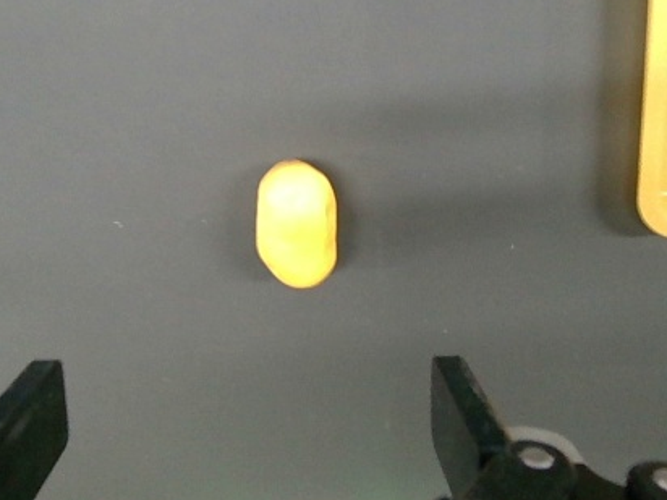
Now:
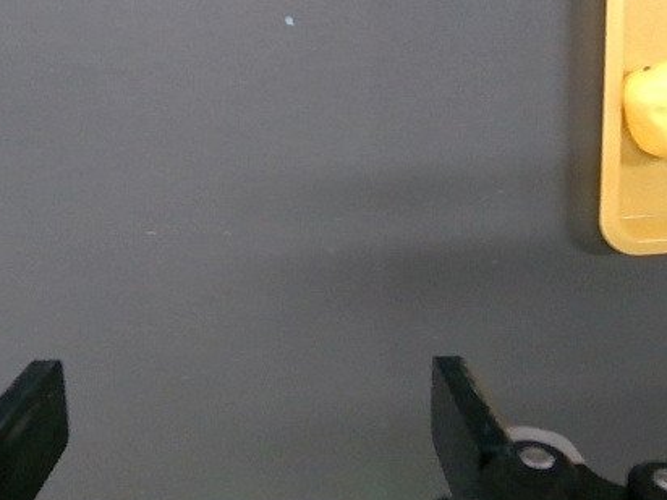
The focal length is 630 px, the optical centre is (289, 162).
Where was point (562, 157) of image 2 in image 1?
[593, 126]
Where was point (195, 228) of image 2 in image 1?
[166, 215]
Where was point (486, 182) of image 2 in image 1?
[503, 155]
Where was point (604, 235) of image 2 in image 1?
[641, 213]
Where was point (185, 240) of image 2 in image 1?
[155, 228]
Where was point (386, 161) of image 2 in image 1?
[385, 134]
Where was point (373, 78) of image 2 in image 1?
[368, 36]
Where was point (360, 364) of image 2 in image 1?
[358, 360]
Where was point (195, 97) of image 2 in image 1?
[157, 65]
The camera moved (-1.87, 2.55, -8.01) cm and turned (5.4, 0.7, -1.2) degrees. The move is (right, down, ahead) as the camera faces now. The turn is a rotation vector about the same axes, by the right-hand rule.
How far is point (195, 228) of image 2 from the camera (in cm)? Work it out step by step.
Same point in image 1: (166, 215)
Lens distortion: small
Without the rotation = (166, 215) rotated by (-5.4, -0.7, 1.2) degrees = (155, 273)
Parallax in y = 273 - 228 = 45 px
Pixels from centre = 273 - 162 = 111 px
Depth = (focal length * move down - pixels from centre * move ahead) / parallax = (630 * 2.55 - 111 * (-8.01)) / 45 = (1606.5 - (-889.11)) / 45 = 2495.61 / 45 = 55.5 cm
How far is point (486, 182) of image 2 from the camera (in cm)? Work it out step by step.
Same point in image 1: (503, 155)
Lens distortion: small
Without the rotation = (503, 155) rotated by (-5.4, -0.7, 1.2) degrees = (495, 219)
Parallax in y = 219 - 182 = 37 px
Pixels from centre = 219 - 162 = 57 px
Depth = (focal length * move down - pixels from centre * move ahead) / parallax = (630 * 2.55 - 57 * (-8.01)) / 37 = (1606.5 - (-456.57)) / 37 = 2063.07 / 37 = 55.8 cm
